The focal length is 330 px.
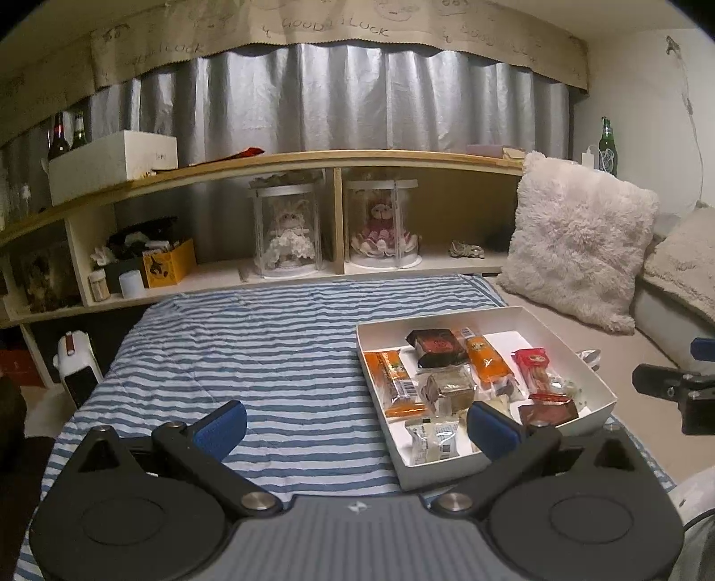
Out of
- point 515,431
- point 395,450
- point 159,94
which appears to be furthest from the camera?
point 159,94

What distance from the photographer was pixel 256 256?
787 mm

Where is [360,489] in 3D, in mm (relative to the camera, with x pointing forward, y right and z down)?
(328, 5, 175)

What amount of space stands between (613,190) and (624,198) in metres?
0.04

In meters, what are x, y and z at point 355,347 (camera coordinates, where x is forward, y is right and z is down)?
(0.563, -0.001, 0.035)

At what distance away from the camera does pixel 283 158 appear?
0.64m

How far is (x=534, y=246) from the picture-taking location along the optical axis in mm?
690

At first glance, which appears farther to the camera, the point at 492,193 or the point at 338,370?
the point at 492,193

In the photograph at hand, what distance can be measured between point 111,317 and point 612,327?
4.198 ft

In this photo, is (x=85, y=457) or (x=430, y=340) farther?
(x=430, y=340)

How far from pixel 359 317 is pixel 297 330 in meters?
0.12

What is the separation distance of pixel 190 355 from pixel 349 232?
1.742 ft

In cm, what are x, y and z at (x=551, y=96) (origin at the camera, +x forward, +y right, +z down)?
(90.2, 76.4, -89.9)

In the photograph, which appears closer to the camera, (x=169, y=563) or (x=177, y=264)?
(x=169, y=563)

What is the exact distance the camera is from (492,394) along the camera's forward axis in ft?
1.46

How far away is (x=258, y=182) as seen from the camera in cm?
74.0

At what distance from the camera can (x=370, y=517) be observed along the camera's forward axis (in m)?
0.06

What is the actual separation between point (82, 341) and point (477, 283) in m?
0.99

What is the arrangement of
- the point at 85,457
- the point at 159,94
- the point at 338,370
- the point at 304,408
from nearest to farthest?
the point at 85,457 < the point at 304,408 < the point at 338,370 < the point at 159,94

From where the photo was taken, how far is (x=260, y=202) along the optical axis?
71.7 cm

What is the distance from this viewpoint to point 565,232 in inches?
24.49

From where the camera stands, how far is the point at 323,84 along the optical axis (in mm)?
828

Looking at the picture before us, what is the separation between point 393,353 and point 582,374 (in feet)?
1.01
